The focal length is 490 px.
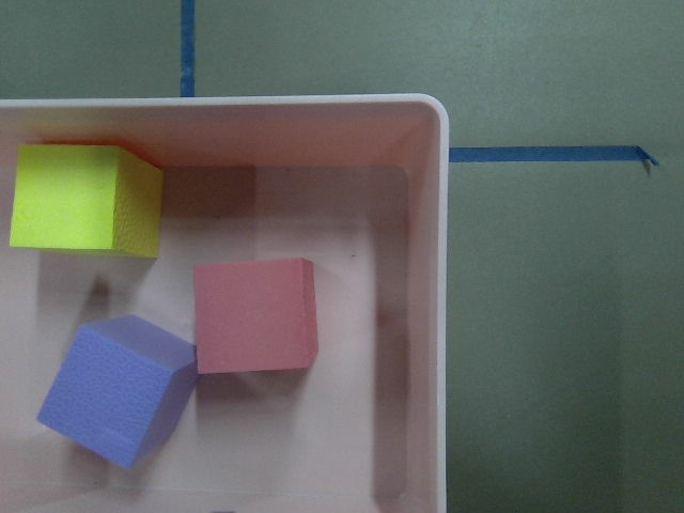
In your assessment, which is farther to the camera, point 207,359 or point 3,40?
point 3,40

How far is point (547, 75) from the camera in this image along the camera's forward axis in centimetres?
33.6

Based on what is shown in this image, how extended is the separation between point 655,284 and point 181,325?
32.0 centimetres

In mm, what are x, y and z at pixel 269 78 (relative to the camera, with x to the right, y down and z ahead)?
(-52, -124, 347)

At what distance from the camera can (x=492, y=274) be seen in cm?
33.2

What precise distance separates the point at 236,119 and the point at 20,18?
9.03 inches

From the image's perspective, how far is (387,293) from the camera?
33.3cm

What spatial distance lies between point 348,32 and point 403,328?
0.209 m

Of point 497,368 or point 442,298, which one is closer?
point 442,298

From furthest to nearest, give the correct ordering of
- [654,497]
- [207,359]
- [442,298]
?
[654,497] > [207,359] > [442,298]

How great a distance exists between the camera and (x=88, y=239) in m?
0.286

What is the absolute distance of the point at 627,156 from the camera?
0.331 metres

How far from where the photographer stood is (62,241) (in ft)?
0.941

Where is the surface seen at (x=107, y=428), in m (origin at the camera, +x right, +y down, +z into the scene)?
(-0.134, 0.098, 0.280)

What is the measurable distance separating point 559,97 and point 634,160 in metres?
0.065

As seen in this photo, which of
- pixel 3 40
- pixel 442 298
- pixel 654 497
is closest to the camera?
pixel 442 298

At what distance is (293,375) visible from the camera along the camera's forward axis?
1.096 feet

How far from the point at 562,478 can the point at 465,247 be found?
16.4 centimetres

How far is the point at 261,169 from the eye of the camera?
34.3 cm

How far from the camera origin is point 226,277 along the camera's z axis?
0.280 meters

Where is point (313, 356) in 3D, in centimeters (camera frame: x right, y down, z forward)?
(-1.8, 6.2, 30.1)

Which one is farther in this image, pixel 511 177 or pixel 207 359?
pixel 511 177

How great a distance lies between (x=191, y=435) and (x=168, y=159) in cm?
18.7
